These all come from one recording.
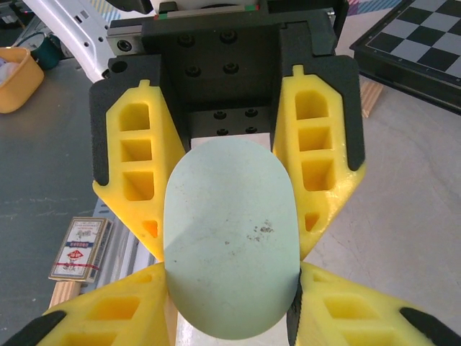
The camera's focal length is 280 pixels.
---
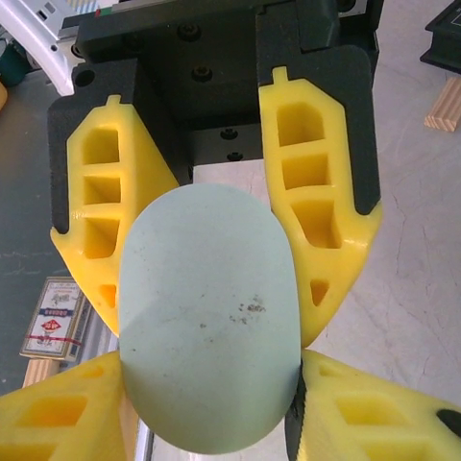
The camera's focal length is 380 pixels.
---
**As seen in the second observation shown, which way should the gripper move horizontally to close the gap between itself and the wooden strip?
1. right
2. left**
1. right

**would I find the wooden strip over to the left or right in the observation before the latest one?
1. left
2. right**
1. left

